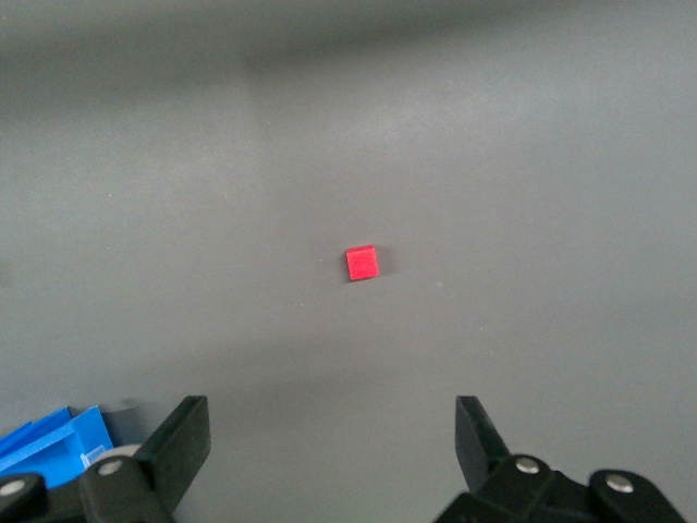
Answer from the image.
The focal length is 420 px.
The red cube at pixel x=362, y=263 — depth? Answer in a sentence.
It's roughly 21.9 inches from the lens.
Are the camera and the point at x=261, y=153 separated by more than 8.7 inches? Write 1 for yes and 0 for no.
1
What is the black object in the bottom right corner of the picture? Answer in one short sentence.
It is one of the robot gripper's fingers.
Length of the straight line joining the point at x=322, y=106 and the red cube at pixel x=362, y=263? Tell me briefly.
About 8.2 inches apart.
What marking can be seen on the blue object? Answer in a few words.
A small whitish rectangular outline
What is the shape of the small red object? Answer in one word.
Cube
